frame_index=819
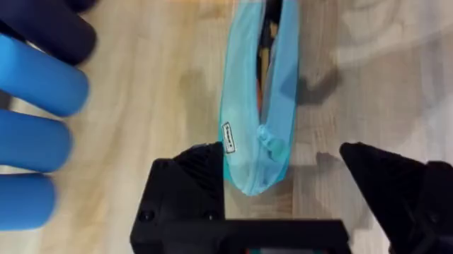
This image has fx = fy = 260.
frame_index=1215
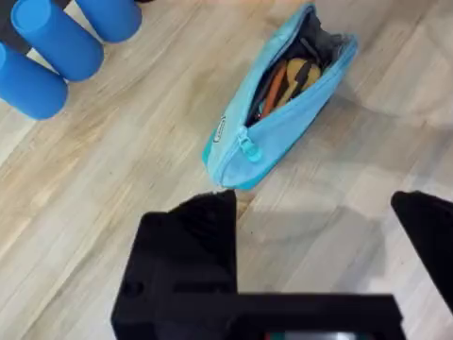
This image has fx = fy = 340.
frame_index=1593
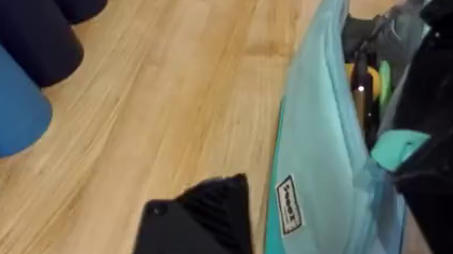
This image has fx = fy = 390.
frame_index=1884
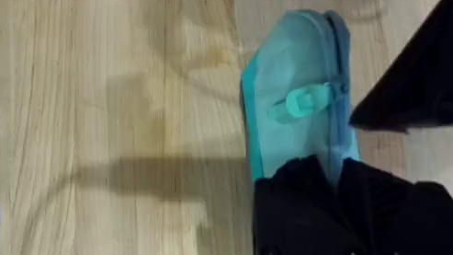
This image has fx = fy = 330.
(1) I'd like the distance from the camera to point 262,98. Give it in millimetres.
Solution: The estimated depth of point 262,98 from the camera is 217mm.
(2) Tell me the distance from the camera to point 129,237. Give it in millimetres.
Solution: The z-distance from the camera to point 129,237 is 260mm.
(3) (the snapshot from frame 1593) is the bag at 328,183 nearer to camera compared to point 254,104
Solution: Yes.
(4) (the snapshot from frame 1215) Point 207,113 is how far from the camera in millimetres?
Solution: The scene depth at point 207,113 is 468mm.
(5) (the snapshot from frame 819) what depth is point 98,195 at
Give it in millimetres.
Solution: The camera is separated from point 98,195 by 332mm.
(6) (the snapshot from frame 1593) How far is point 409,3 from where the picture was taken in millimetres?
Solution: Along the camera's viewing axis, point 409,3 is 293mm out.
